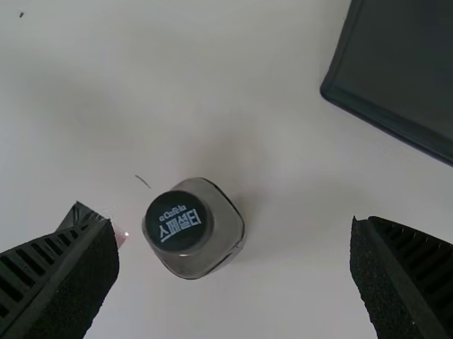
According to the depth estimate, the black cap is 0.211 m from the camera.
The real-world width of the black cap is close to 0.037 m.
